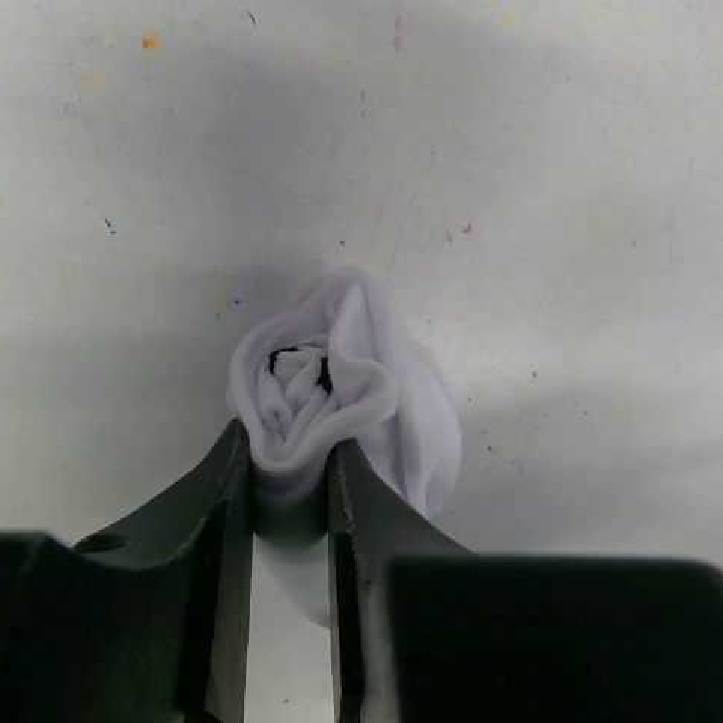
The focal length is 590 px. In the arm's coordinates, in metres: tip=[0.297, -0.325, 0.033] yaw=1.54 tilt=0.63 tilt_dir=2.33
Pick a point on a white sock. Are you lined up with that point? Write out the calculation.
White sock: pixel (353, 396)
Spot straight below the gripper: (264, 396)
Gap right in the picture ≈ 0.008 m
Gap up in the picture ≈ 0.016 m
Picture right, in the arm's axes = (cos(yaw), sin(yaw)) = (cos(1.54), sin(1.54)) = (0.031, 1.000)
Picture up, in the arm's axes = (-sin(yaw), cos(yaw)) = (-1.000, 0.031)
Move = gap right × picture right + gap up × picture up = 0.008 × (0.031, 1.000) + 0.016 × (-1.000, 0.031) = (-0.016, 0.008) m
Target = tip + move = (0.297, -0.325) + (-0.016, 0.008) = (0.281, -0.317) m
Distance to move = √((-0.016)² + 0.008²) = 0.018 m
Lined up (within 0.02 m)? 0.018 < 0.02, so yes
